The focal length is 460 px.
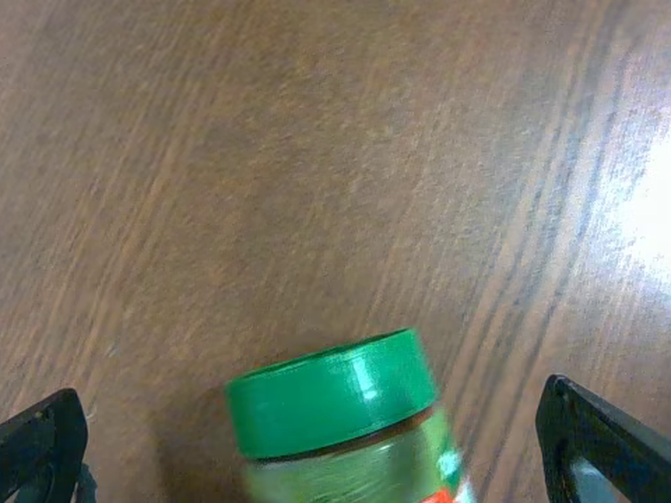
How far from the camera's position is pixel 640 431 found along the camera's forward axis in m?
0.074

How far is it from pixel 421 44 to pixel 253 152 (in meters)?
0.092

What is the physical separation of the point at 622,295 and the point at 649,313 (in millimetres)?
12

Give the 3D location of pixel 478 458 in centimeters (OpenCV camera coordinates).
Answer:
(5.6, 8.2, 18.2)

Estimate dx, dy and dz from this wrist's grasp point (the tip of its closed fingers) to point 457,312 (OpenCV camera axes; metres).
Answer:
(0.058, -0.009, 0.097)

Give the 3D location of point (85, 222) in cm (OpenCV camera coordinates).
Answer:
(-11.8, -1.4, 20.5)

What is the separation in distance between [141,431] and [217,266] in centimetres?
7.8

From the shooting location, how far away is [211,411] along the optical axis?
18.9 cm

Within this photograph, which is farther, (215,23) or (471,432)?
(215,23)

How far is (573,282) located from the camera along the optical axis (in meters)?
0.191

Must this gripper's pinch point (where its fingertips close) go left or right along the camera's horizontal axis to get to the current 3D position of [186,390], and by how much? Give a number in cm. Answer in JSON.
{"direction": "left", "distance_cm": 5.6}

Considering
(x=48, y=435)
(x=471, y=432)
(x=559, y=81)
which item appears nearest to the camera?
(x=48, y=435)

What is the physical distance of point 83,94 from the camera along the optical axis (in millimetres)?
216

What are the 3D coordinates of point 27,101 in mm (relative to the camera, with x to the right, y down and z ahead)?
(-156, -76, 217)

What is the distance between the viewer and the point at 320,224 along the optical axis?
0.200 metres

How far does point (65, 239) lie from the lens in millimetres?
204

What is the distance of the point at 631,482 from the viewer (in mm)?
69

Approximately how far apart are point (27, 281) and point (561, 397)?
0.219 metres

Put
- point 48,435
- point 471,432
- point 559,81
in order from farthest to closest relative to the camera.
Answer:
point 559,81 > point 471,432 > point 48,435

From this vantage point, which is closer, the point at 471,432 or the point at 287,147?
the point at 471,432

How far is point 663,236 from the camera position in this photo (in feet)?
0.635

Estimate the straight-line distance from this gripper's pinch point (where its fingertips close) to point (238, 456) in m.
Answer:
0.109

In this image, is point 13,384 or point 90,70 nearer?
point 13,384

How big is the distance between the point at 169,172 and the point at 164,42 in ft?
0.225

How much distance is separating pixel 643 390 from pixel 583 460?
5.11 inches

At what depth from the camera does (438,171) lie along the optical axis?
7.94 inches

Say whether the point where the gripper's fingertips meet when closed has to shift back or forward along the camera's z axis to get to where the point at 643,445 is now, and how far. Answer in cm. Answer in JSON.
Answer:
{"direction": "back", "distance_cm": 2.6}
